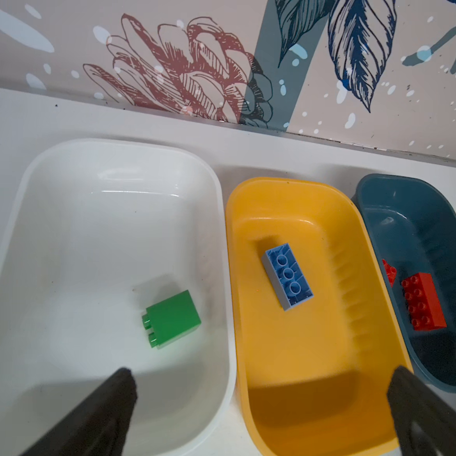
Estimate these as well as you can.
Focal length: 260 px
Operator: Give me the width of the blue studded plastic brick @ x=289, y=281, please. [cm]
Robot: 3.7
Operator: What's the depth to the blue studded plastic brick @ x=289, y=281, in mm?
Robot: 297
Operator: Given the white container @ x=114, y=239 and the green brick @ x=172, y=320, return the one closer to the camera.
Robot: green brick
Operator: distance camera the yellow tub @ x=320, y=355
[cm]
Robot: 28.6
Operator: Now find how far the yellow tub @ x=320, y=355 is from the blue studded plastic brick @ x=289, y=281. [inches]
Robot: 3.2
